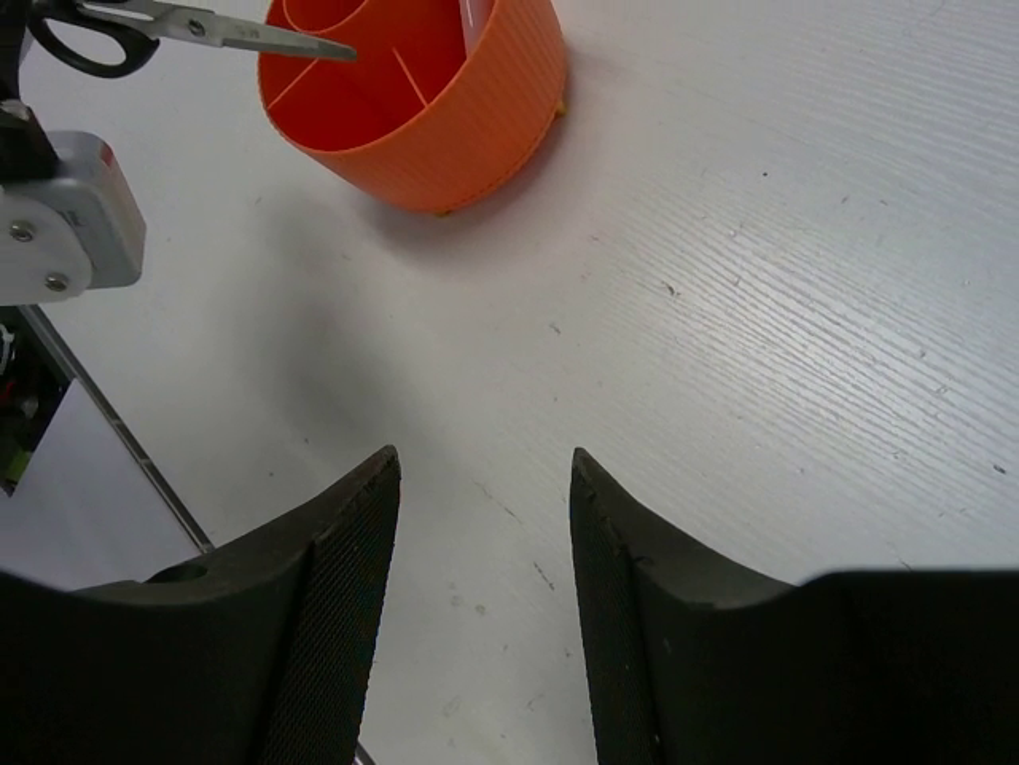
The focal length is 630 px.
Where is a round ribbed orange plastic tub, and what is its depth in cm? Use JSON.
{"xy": [422, 126], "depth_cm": 27.1}
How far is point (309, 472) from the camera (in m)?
0.39
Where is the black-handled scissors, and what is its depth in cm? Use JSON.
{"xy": [179, 23], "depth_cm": 26.4}
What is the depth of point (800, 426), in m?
0.27
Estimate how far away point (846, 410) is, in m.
0.26
